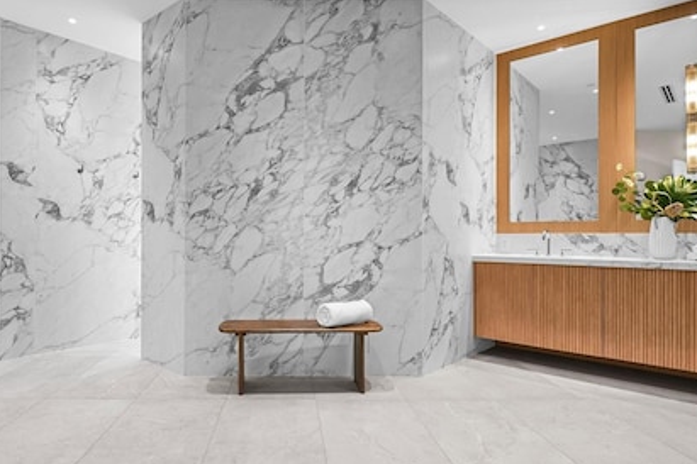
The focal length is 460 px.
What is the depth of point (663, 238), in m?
3.034
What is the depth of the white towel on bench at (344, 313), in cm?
286.1
